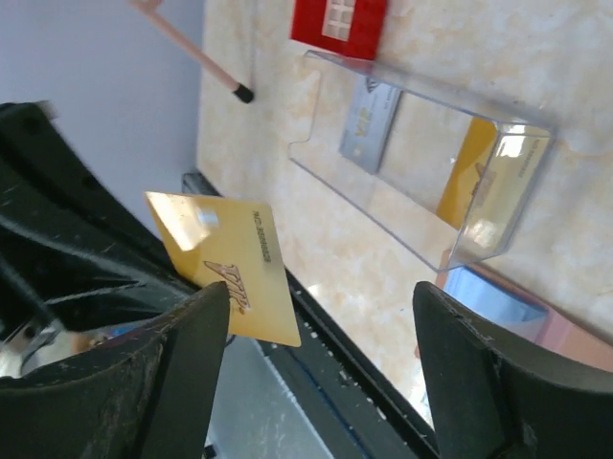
### Verify: the small red tray seen at column 339, row 24 has smaller depth from the camera than point column 187, row 158. (yes/no)
Yes.

### Camera-to-grey card seen at column 368, row 124 range? Give it in cm. Roughly is fine.
It's about 38 centimeters away.

### The grey card seen at column 368, row 124 to the small red tray seen at column 339, row 24, how far? Give it in cm. Roughly is fine.
Straight line: 9 centimeters.

### What depth would a depth sensor at the camera report for point column 303, row 347? Give it in cm. Roughly is fine.
Somewhere near 52 centimeters.

### For point column 265, row 166 and point column 173, row 384, whose distance to the camera is larger?
Point column 265, row 166 is the more distant one.

### I want to know how far point column 371, row 29 is from the camera. Give it in cm. Roughly is fine.
35 centimeters from the camera.

